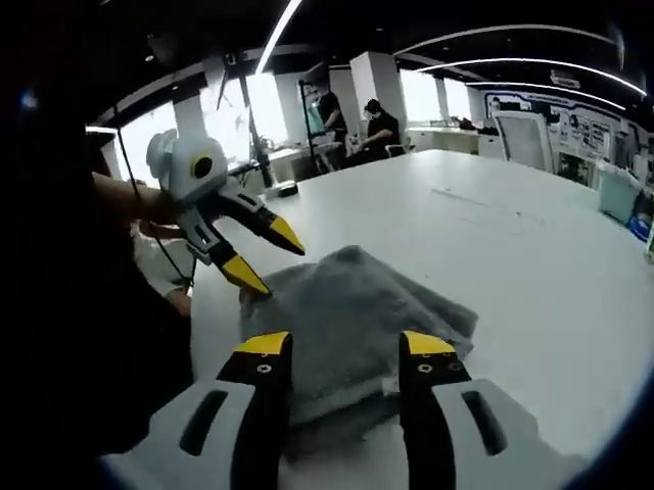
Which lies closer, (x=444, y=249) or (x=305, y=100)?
(x=444, y=249)

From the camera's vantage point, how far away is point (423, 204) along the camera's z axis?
43.3cm

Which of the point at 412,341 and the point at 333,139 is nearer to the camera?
the point at 412,341

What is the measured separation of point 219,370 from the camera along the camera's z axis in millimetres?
167

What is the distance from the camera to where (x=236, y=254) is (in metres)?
0.190

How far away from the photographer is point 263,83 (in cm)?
342.9

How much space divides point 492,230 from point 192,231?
42.7 centimetres

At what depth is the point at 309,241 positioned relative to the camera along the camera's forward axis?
1.236 feet

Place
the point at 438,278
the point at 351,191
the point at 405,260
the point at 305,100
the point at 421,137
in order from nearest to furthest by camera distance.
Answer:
the point at 438,278, the point at 405,260, the point at 351,191, the point at 305,100, the point at 421,137

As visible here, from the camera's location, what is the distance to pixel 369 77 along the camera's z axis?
3410 millimetres

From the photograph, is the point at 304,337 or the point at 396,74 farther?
the point at 396,74

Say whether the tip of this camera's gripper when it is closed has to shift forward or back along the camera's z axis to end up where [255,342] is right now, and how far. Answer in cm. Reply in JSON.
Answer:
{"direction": "back", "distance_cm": 3.9}

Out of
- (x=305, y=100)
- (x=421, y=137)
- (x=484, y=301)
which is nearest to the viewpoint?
(x=484, y=301)

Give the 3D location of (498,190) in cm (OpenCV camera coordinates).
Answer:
(42.1, -12.5, 45.0)

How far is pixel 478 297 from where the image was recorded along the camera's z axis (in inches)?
7.78

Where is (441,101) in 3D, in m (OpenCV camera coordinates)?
(2.798, -3.710, 4.552)

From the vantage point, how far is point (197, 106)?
2966mm

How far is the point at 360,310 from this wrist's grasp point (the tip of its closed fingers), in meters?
0.056

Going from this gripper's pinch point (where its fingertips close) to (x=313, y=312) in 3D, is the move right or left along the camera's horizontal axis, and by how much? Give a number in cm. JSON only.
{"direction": "left", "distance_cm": 3.5}

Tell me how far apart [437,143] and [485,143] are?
0.893 meters

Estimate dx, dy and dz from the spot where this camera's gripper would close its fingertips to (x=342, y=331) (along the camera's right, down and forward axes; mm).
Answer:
(-8, 22, 40)

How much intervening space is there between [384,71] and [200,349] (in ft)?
16.017

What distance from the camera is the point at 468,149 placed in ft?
8.434

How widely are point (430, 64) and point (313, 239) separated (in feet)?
20.370

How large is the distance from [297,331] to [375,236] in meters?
0.222

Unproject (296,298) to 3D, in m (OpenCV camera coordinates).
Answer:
(-0.041, 0.060, 0.202)

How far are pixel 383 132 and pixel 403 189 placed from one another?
1.822 metres
